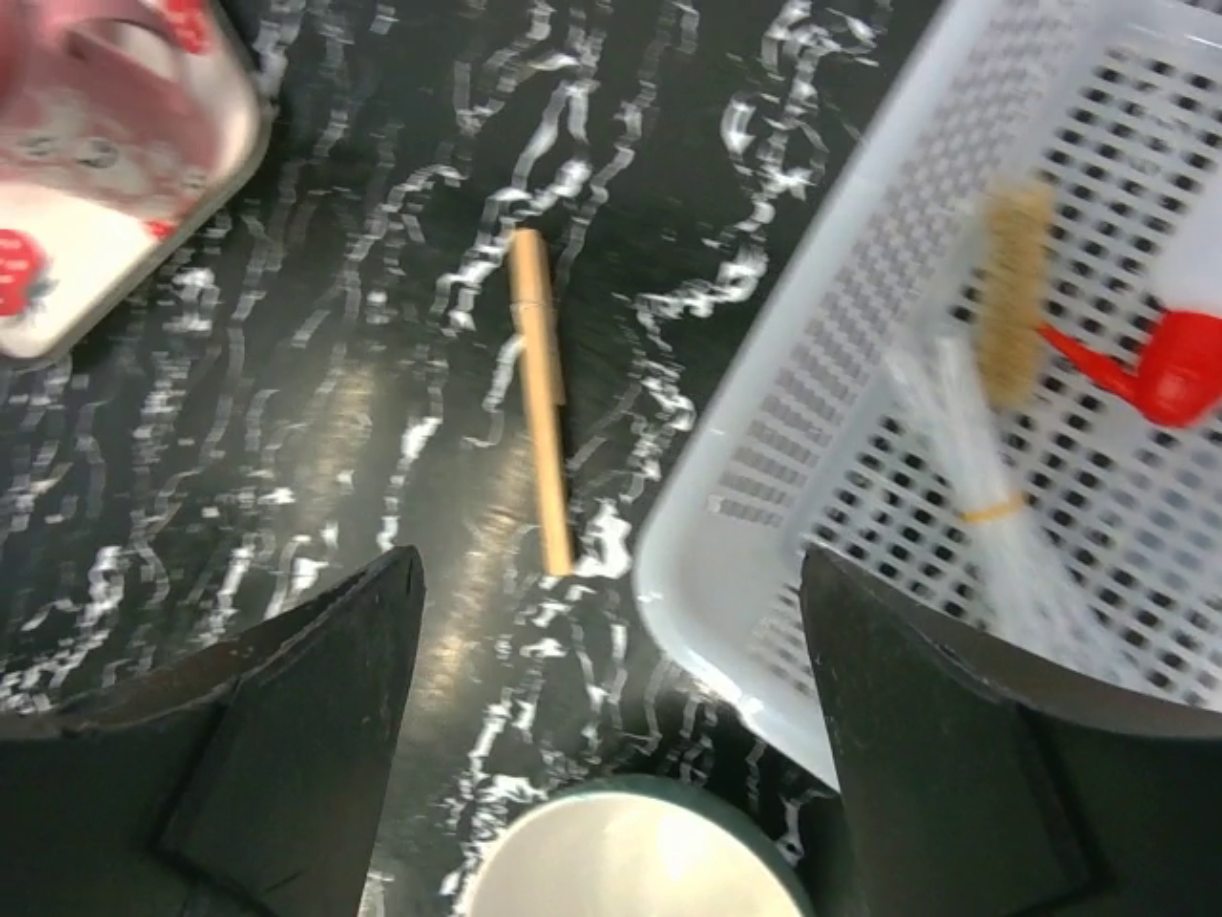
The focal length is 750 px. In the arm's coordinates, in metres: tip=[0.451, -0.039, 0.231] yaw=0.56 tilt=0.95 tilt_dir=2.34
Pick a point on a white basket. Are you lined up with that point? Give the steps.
White basket: pixel (1096, 94)
Going straight down, the gripper lands at: (711, 538)
Error right in the picture ~ 0.153 m
Error up in the picture ~ 0.186 m
Picture right, in the arm's axes = (cos(yaw), sin(yaw)) = (cos(0.56), sin(0.56)) = (0.847, 0.531)
Picture up, in the arm's axes = (-sin(yaw), cos(yaw)) = (-0.531, 0.847)
Move = error right * picture right + error up * picture up = 0.153 * (0.847, 0.531) + 0.186 * (-0.531, 0.847) = (0.031, 0.239) m
Target = tip + move = (0.451, -0.039) + (0.031, 0.239) = (0.482, 0.200) m
Length of the move = sqrt(0.031**2 + 0.239**2) = 0.241 m
Lined up (within 0.02 m)? 0.241 >= 0.02, so no
